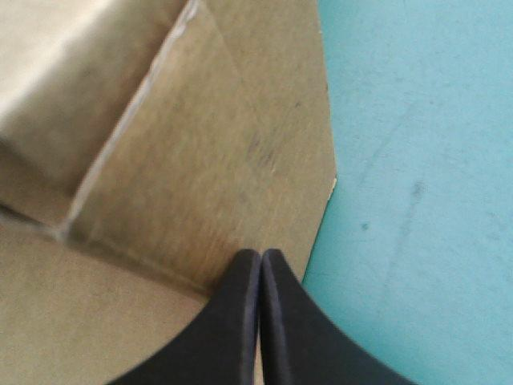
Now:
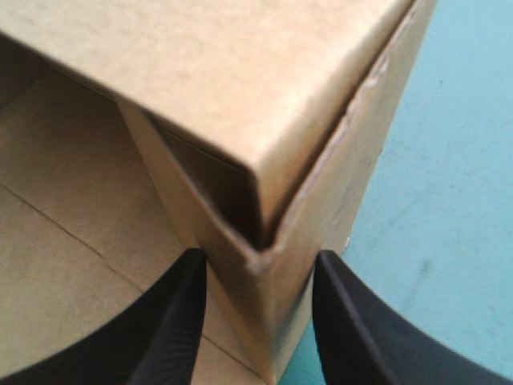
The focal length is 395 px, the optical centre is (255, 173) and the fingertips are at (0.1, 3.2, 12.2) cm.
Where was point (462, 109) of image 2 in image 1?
[430, 19]
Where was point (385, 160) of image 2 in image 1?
[360, 93]
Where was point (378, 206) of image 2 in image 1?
[360, 141]
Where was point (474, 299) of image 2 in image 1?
[471, 209]
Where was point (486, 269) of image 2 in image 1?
[480, 176]
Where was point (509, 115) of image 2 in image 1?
[479, 13]
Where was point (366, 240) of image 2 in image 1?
[354, 177]
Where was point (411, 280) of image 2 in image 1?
[405, 205]
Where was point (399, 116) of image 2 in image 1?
[367, 43]
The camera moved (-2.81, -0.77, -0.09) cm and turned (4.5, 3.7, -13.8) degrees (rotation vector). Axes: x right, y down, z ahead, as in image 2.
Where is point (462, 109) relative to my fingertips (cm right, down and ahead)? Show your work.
Same point in image 1: (430, 19)
Lens distortion: small
Corrected for the turn = (430, 19) rotated by (-4.5, -3.7, 13.8) degrees = (423, 98)
Disparity in x = 423 − 462 = -39 px
Pixels from centre = 423 − 255 = 168 px
Depth = (focal length × move right − pixels from centre × move ahead) / disparity = (395 × (-2.81) − 168 × (-0.09)) / (-39) = (-1109.95 − (-15.12)) / (-39) = -1094.83 / (-39) = 28.1 cm
Right of the camera = (x − centre x) × depth / focal length = (462 − 255) × 28.1 / 395 = 14.7 cm
Down from the camera = (y − centre y) × depth / focal length = (109 − 173) × 28.1 / 395 = -4.6 cm
Offset = (right, down, depth) − fingertips = (14.7, -4.6, 28.1) − (0.1, 3.2, 12.2) = (14.6, -7.8, 15.9) cm
Is that point where the fingertips would close? no
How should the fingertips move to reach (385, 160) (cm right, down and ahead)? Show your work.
Same point in image 1: (360, 93)
Lens distortion: small
Corrected for the turn = (360, 93) rotated by (-4.5, -3.7, 13.8) degrees = (344, 149)
Disparity in x = 344 − 385 = -41 px
Pixels from centre = 344 − 255 = 89 px
Depth = (focal length × move right − pixels from centre × move ahead) / disparity = (395 × (-2.81) − 89 × (-0.09)) / (-41) = (-1109.95 − (-8.01)) / (-41) = -1101.94 / (-41) = 26.9 cm
Right of the camera = (x − centre x) × depth / focal length = (385 − 255) × 26.9 / 395 = 8.9 cm
Down from the camera = (y − centre y) × depth / focal length = (160 − 173) × 26.9 / 395 = -0.9 cm
Offset = (right, down, depth) − fingertips = (8.9, -0.9, 26.9) − (0.1, 3.2, 12.2) = (8.8, -4.1, 14.7) cm
Is that point where the fingertips would close? no
